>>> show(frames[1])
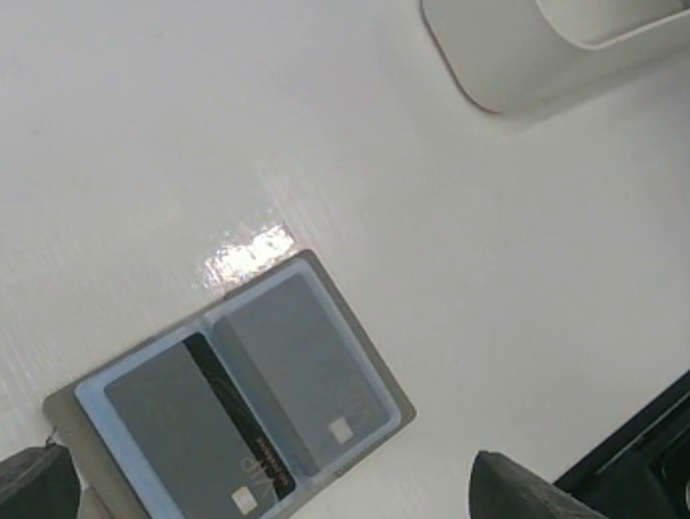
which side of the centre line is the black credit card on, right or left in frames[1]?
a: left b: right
a
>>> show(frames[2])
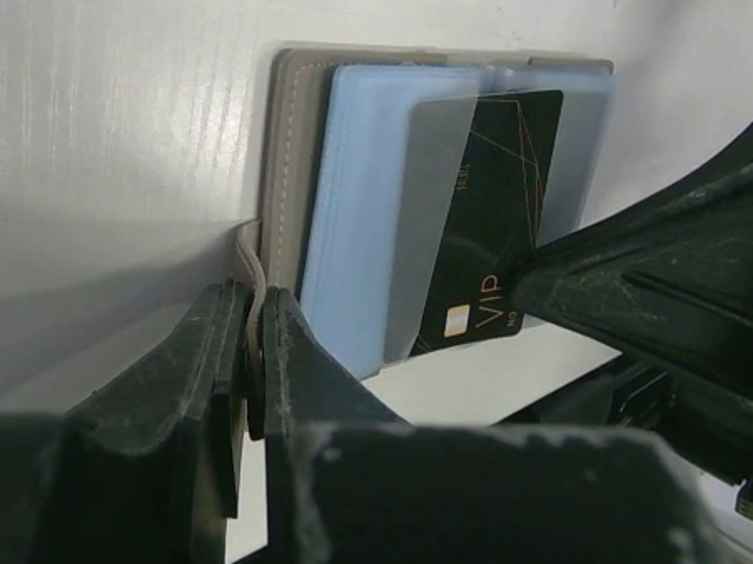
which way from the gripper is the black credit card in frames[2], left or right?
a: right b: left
a
